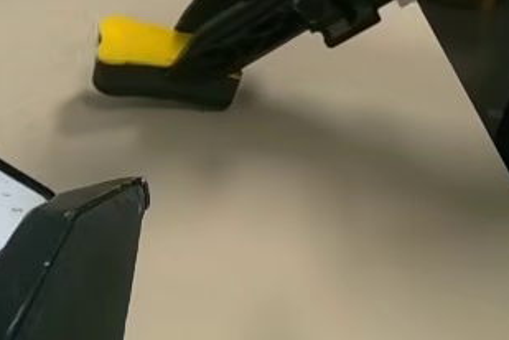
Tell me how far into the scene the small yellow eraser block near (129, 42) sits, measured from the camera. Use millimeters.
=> Approximately 305 millimeters
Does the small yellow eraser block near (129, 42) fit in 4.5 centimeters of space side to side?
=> Yep
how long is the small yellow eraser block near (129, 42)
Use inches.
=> Approximately 1.6 inches
